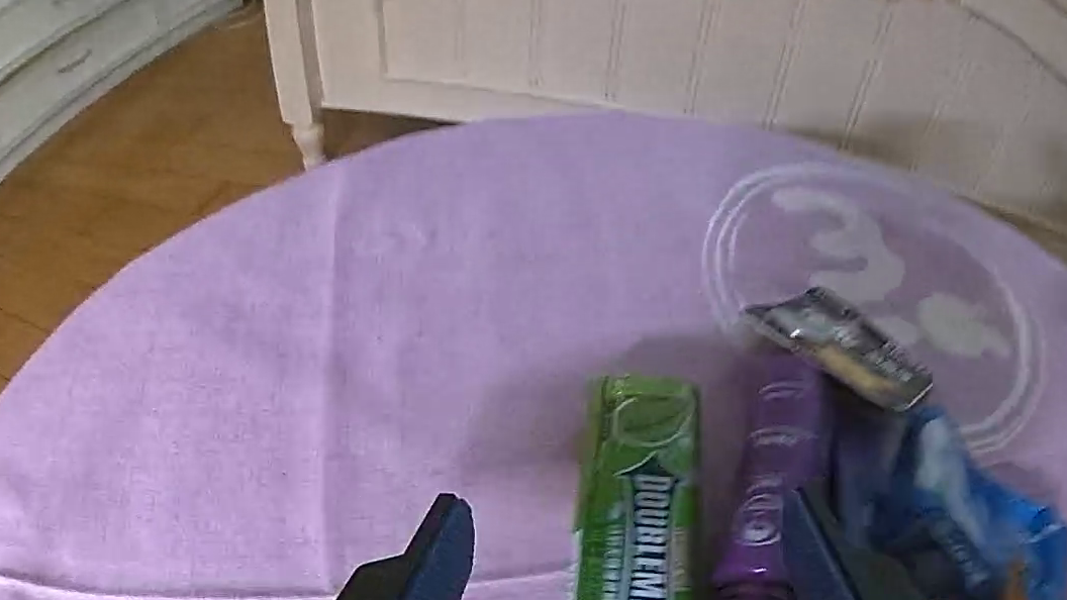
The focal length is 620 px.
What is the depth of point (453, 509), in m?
0.105
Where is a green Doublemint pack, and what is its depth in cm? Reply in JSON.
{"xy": [637, 532], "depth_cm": 14.0}
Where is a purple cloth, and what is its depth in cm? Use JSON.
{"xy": [237, 381], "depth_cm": 16.8}
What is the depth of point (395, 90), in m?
1.036
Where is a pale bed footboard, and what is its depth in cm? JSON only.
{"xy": [743, 7], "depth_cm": 83.0}
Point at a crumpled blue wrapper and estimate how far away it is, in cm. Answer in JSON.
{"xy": [955, 502], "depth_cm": 14.1}
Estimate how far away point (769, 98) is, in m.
0.940
